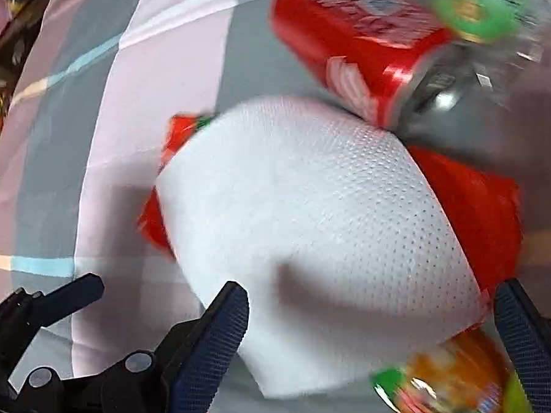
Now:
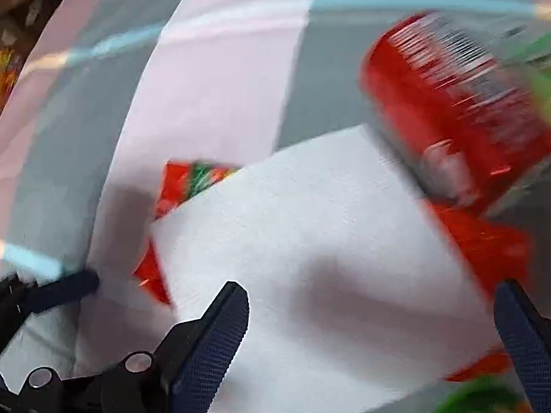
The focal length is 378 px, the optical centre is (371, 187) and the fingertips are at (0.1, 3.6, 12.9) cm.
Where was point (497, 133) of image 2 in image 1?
[388, 39]
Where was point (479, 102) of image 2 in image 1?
[369, 17]
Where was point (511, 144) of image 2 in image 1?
[402, 46]
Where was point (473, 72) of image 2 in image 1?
out of view
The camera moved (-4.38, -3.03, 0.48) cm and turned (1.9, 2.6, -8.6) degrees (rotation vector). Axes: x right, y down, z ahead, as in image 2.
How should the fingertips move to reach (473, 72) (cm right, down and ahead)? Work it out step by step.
In image 1: out of view, so can't triangulate
Estimated depth ≈ 15.3 cm
Right of the camera ≈ 4.4 cm
Down from the camera ≈ -4.9 cm
Offset = (right, down, depth) − fingertips = (4.4, -4.9, 15.3) − (0.1, 3.6, 12.9) = (4.3, -8.5, 2.4) cm
Between the fingers? no
